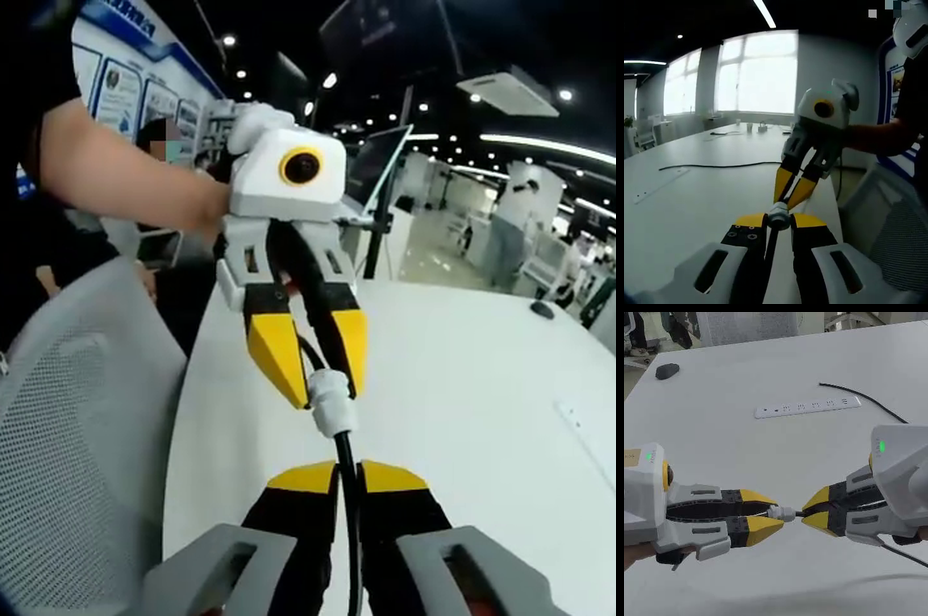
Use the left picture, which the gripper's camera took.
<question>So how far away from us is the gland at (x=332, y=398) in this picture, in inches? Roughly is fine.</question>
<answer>approximately 5 in</answer>
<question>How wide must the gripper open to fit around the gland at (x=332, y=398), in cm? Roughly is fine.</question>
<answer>approximately 2 cm</answer>
